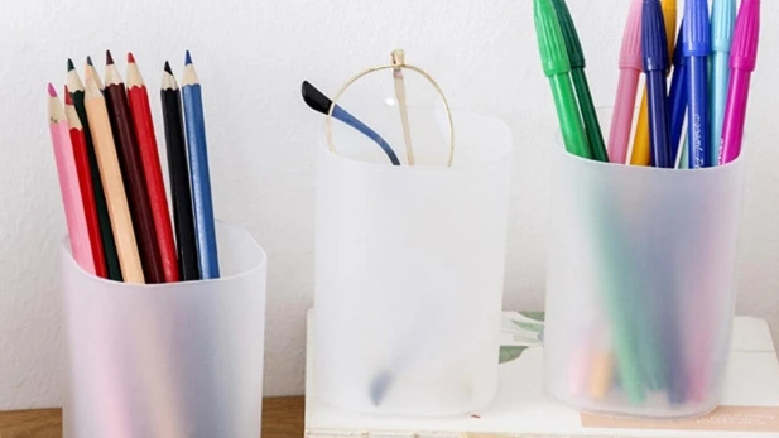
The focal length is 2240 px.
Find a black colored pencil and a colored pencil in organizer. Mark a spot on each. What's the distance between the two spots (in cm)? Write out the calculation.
Black colored pencil: at (179, 176), depth ≈ 86.6 cm
Colored pencil in organizer: at (152, 168), depth ≈ 86.0 cm
Offset across the image ≈ 1.0 cm
Depth offset = 86.6 - 86.0 = 0.6 cm
Total distance = sqrt(offset across the image^2 + depth offset^2) = sqrt(1.0^2 + 0.6^2) = 1.2 cm
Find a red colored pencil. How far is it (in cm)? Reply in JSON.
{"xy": [133, 173], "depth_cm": 85.7}
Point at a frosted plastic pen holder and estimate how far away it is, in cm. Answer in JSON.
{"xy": [166, 394], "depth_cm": 85.1}
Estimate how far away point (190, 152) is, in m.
0.87
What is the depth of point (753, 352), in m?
0.96
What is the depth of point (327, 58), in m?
0.96
